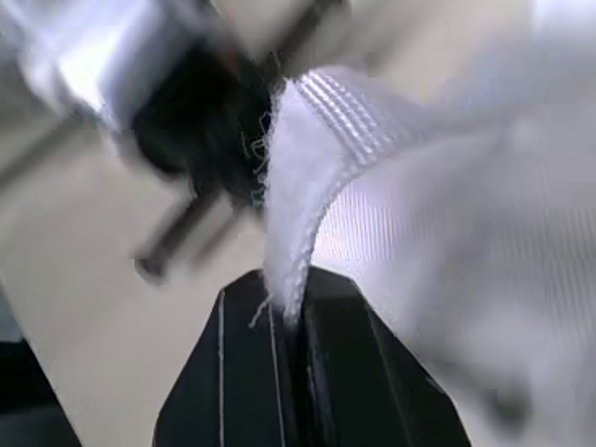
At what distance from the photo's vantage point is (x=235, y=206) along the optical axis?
26.5 centimetres

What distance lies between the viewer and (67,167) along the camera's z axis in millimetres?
331

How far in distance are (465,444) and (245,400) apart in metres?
0.023

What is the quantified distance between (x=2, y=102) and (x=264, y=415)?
0.240 meters

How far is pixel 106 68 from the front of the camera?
204 mm

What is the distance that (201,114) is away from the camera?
0.696 ft

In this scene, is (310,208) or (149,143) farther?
(149,143)

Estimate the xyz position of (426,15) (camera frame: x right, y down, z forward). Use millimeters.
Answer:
(54, -88, 277)

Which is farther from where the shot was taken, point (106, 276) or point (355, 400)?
point (106, 276)

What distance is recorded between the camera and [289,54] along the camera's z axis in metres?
0.289

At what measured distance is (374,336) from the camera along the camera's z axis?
0.075m

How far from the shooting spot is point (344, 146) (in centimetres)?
8.2

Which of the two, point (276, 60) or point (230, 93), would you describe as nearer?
point (230, 93)

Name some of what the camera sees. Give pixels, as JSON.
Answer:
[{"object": "white strap", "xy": [433, 153]}]

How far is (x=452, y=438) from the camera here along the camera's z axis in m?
0.066

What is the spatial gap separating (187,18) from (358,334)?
16.0 cm

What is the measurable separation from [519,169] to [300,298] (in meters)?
0.116

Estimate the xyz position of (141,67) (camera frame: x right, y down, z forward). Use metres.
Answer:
(-0.052, -0.052, 0.207)
